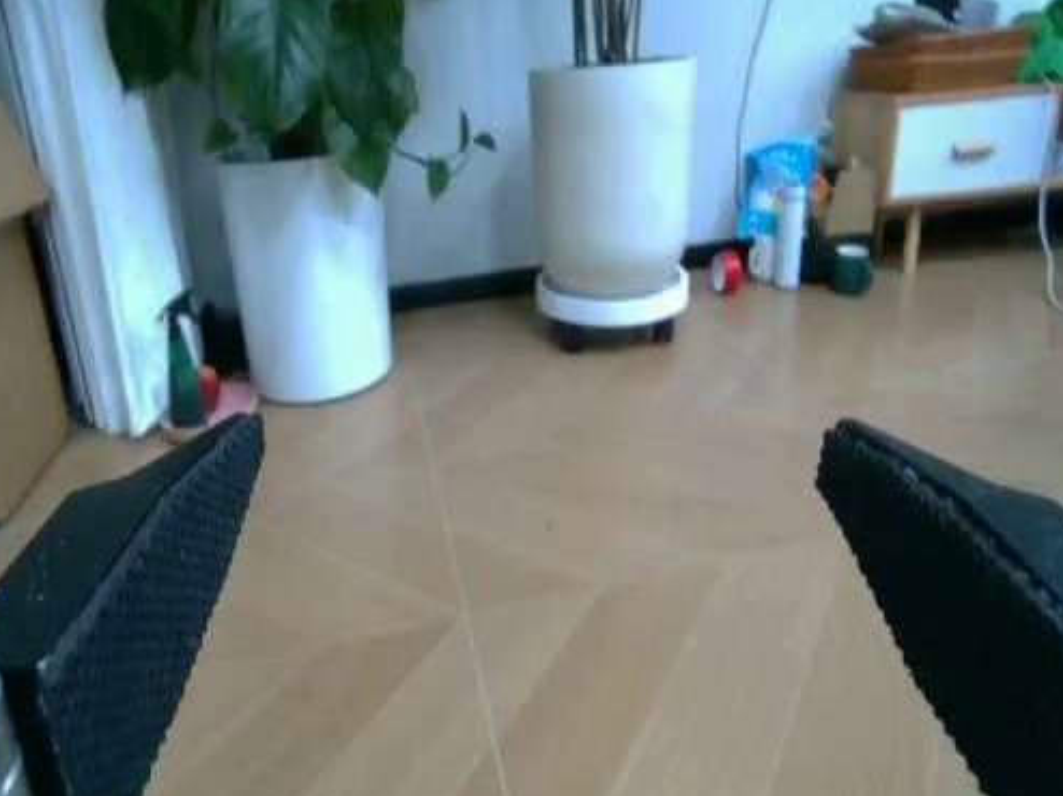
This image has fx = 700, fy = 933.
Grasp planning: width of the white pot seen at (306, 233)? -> approx. 0.33 m
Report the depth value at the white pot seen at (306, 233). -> approx. 1.49 m
